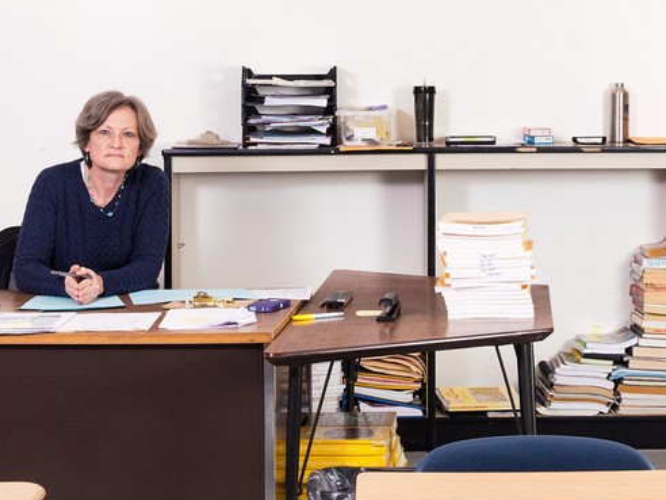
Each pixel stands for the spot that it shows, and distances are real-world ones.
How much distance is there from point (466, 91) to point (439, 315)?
198 cm

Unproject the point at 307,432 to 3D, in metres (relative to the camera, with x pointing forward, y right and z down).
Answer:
(3.97, -0.08, 0.56)

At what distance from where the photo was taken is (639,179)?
5.54 m

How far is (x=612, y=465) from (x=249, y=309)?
1454mm

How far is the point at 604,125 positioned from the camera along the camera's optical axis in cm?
546

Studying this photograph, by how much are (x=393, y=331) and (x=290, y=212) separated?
2.20 metres

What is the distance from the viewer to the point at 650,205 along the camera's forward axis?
5557mm

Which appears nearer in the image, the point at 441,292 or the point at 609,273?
the point at 441,292

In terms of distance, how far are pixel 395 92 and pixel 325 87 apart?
1.58ft

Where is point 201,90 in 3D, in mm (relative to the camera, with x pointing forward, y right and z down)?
(5467, -560, -678)

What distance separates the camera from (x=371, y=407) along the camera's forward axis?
5.28 metres

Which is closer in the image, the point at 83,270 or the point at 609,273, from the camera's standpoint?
the point at 83,270

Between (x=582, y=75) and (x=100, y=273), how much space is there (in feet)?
7.52

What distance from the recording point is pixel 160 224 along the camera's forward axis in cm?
441

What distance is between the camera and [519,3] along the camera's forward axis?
5.42 metres

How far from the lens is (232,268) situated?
560cm

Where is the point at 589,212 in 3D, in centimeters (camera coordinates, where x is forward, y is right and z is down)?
(556, 111, -16)

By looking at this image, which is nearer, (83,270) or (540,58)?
(83,270)

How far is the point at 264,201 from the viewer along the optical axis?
5586mm

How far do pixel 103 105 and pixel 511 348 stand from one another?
7.22 feet

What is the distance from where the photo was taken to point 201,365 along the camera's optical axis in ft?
11.6
